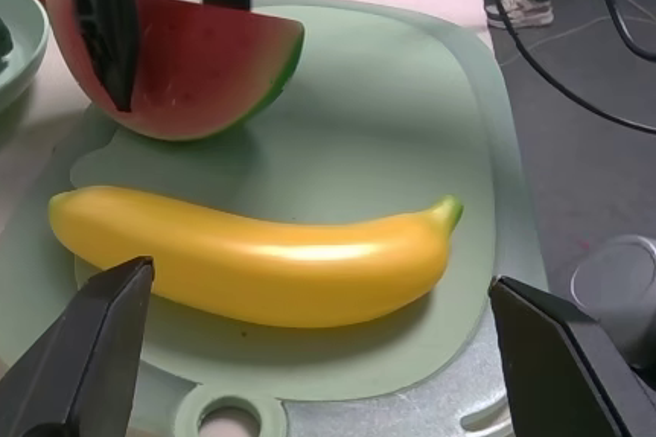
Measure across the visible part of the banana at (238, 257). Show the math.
Real size ≈ 13.2 cm
Edges: (72, 252), (446, 264)
Apparent size = √((446 - 72)² + (264 - 252)²) = 374 px
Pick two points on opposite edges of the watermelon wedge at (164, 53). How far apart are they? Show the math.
Real size ≈ 6.0 cm
Edges: (148, 136), (176, 0)
Apparent size = √((176 - 148)² + (136 - 0)²) = 139 px
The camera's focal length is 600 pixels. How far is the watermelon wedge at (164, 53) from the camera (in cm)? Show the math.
Distance from the camera = focal length × real size / apparent size = 600 × 6.0 / 139 = 25.9 cm
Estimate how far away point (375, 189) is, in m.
0.269
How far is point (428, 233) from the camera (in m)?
0.210
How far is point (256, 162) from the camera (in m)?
0.282
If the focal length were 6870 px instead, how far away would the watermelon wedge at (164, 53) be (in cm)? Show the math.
Distance from the camera = focal length × real size / apparent size = 6870 × 6.0 / 139 = 296.5 cm
